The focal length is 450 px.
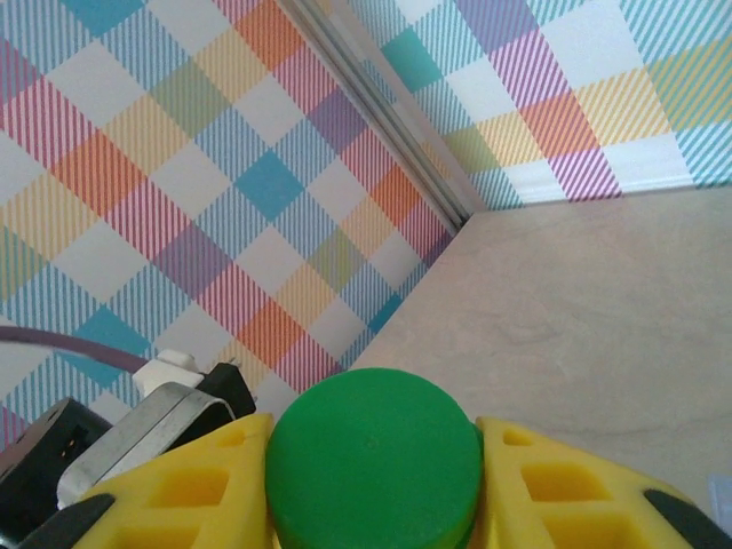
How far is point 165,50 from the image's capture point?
65.8 cm

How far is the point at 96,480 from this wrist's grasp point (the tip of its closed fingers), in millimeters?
71

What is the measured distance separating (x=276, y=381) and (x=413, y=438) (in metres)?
0.722

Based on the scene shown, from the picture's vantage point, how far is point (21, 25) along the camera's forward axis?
0.577 meters

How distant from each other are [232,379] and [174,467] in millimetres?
81

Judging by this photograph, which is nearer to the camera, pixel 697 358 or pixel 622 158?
pixel 697 358

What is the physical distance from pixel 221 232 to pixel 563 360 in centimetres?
51.9

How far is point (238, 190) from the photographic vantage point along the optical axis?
720 millimetres

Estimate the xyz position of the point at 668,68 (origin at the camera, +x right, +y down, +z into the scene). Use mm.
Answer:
(323, -218, 466)

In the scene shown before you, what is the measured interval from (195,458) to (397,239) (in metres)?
0.811

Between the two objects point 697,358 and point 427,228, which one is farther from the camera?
point 427,228

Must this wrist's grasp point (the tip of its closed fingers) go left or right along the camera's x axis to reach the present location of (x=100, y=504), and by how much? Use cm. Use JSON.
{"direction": "left", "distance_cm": 3.7}

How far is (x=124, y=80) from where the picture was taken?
635 mm

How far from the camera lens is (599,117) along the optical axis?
0.559m

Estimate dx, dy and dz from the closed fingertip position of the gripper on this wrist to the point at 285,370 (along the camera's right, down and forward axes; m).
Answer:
(-0.131, 0.126, 0.681)

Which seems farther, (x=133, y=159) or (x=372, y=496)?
(x=133, y=159)

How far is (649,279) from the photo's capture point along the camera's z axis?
1.586ft

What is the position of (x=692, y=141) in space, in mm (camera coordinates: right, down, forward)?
(377, -153, 505)

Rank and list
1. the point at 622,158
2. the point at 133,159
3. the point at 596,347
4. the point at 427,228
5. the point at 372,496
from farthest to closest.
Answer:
the point at 427,228, the point at 133,159, the point at 622,158, the point at 596,347, the point at 372,496

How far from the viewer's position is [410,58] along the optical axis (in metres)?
0.699

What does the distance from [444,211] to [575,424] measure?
563 mm

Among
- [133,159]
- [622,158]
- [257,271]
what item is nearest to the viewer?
[622,158]

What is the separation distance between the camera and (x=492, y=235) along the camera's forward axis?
763mm

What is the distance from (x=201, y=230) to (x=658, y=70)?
62.4 cm

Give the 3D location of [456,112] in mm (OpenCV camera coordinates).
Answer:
(155, -262, 719)

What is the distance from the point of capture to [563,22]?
505 mm

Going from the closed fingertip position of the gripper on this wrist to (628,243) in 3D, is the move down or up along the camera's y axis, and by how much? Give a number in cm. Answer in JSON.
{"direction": "up", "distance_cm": 7.5}
